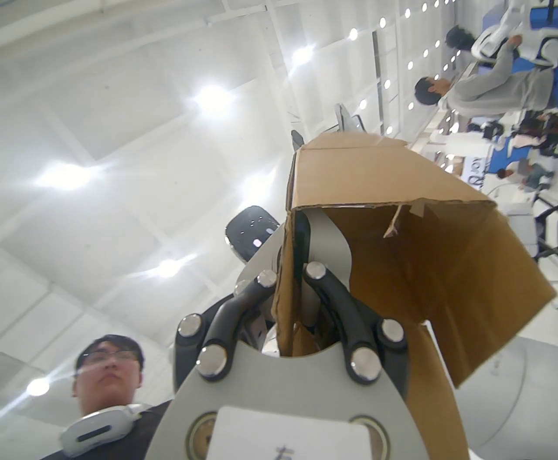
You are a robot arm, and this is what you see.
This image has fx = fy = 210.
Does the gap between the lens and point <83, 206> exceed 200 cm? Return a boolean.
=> true
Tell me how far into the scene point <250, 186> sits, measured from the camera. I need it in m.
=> 4.138
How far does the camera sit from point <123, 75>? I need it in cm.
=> 294.2
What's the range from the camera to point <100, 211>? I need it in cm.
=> 348.5
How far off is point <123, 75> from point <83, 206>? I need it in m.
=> 2.270
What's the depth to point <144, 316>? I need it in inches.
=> 163.0
